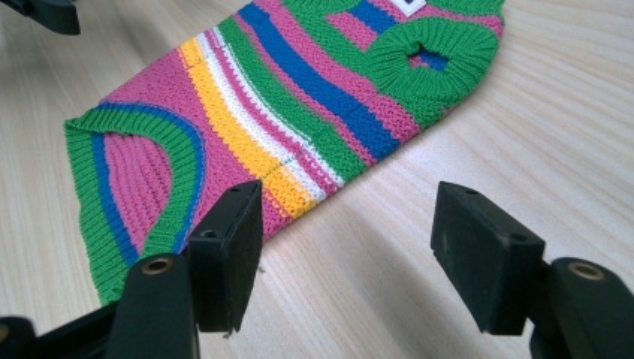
What distance is point (66, 112) from the camera at? [millimetres]
About 247 mm from the camera.
Let me know how far beyond point (222, 244) point (272, 308) sits along the viewing direction. [millimetres]
79 mm behind.
I need to know which is nearer the camera, point (515, 225) or point (222, 77).
Point (515, 225) is the nearer one.
depth from camera for point (90, 226)
[millimetres]
Somewhere near 183 mm.
How far is point (90, 226) to point (222, 244)? [millimetres]
Estimated: 160 mm.
I'd like the distance from the camera to point (286, 310). [millimetres]
About 144 mm.
